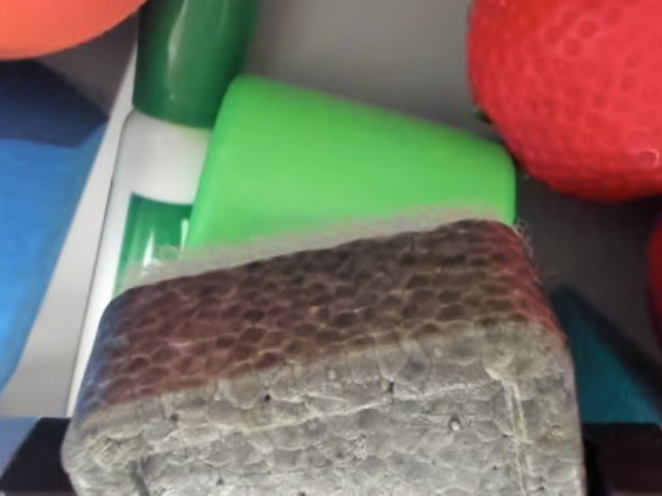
Operator: For this image, determine the depth of the spot at <481, 171>.
a: 56.5 cm
b: 12.3 cm
c: 26.4 cm
Robot: b: 12.3 cm
Operator: Check whether the spot at <483, 446> lies at a greater depth than the spot at <642, 317>.
a: Yes
b: No
Robot: b: No
Operator: Could you check if the spot at <287, 196> is closer to the camera than 10 cm?
a: Yes
b: No
Robot: b: No
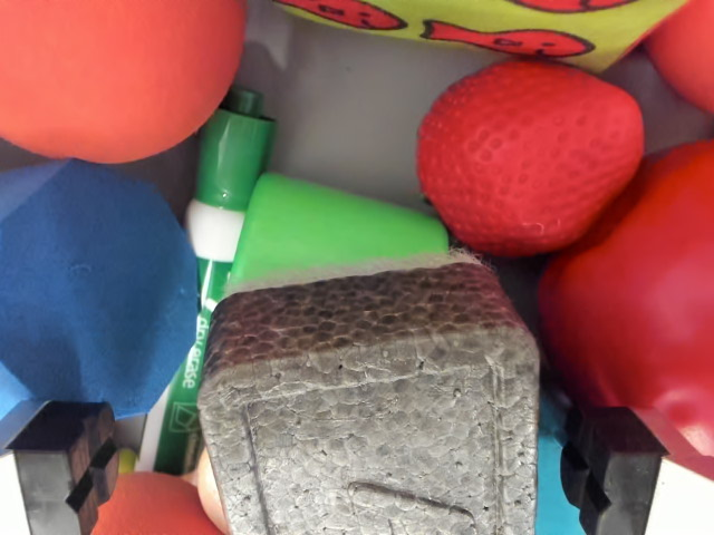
Operator: For this image, determine the depth of the spot at <293, 339>.
a: 16.7 cm
b: 33.2 cm
c: 8.4 cm
d: 66.2 cm
Robot: c: 8.4 cm
Operator: Check whether the spot at <558, 165> lies at a greater depth than the spot at <179, 215>.
a: Yes
b: No
Robot: b: No
Operator: Could you check if the spot at <277, 147> is closer to the camera than 11 cm?
a: Yes
b: No
Robot: b: No
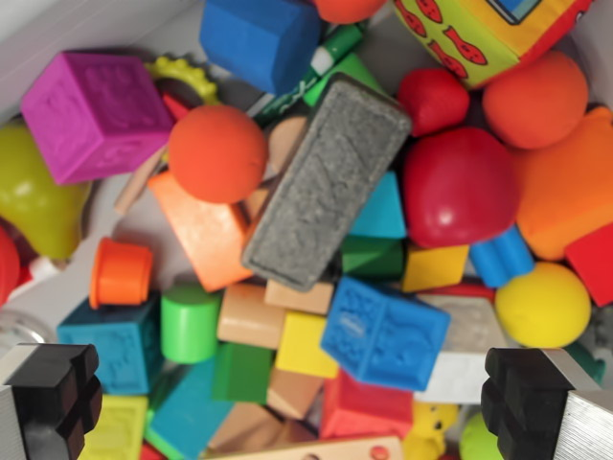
Operator: For this image, determine the depth of the spot at <92, 227>.
a: 60.0 cm
b: 35.5 cm
Robot: b: 35.5 cm
Operator: Check whether the spot at <151, 222> lies at a greater depth than the spot at <65, 156>.
a: Yes
b: No
Robot: a: Yes
Operator: Could you check if the spot at <595, 88> is closer to the camera than 10 cm?
a: Yes
b: No
Robot: b: No
